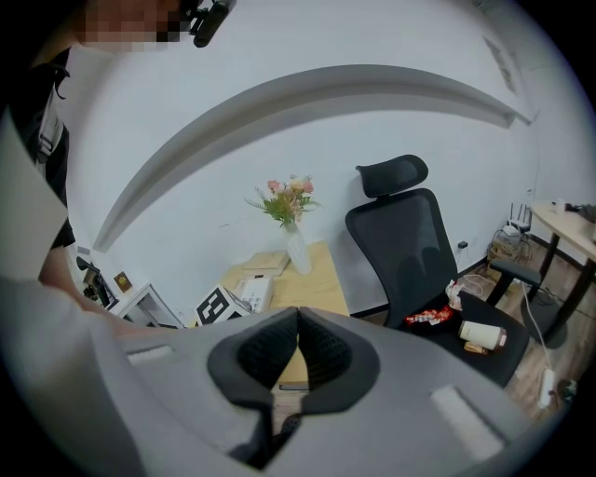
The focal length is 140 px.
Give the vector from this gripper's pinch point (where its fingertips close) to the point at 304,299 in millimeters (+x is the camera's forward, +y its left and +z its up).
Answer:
(320, -27, -143)

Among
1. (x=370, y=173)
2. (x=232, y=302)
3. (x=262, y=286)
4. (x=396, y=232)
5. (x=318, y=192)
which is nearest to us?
(x=232, y=302)

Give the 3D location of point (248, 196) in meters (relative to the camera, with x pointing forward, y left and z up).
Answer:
(0.688, 0.263, 0.219)

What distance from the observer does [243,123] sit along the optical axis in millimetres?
550

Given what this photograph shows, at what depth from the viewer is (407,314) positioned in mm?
495

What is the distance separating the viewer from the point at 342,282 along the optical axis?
2.825 ft

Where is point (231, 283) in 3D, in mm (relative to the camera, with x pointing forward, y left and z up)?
(647, 338, -228)

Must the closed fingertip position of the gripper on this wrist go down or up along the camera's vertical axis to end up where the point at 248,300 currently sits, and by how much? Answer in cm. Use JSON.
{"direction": "down", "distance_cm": 15.3}

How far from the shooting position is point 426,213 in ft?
1.765

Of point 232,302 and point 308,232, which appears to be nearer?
point 232,302

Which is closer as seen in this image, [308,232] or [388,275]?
[388,275]

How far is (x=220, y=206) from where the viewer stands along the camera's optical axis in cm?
71.2

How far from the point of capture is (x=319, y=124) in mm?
549

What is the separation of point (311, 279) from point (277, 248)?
0.342m

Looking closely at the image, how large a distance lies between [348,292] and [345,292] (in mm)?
26

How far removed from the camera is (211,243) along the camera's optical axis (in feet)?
2.616

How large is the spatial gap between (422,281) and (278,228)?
2.444ft

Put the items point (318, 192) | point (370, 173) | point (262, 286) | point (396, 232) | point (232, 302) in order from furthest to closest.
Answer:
point (318, 192)
point (396, 232)
point (370, 173)
point (262, 286)
point (232, 302)

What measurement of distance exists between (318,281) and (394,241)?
37.4 centimetres

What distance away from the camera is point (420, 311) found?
1.610 feet

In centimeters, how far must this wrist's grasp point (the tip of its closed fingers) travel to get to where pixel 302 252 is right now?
39.1

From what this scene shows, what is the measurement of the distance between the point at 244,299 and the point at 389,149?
929 mm

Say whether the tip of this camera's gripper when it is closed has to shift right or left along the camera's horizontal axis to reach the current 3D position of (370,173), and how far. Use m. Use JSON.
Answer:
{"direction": "right", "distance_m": 0.292}

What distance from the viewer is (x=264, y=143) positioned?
591 mm

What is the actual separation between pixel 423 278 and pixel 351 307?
0.591 m

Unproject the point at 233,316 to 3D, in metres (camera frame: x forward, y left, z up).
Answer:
(0.170, 0.091, -0.108)

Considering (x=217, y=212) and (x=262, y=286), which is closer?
(x=262, y=286)
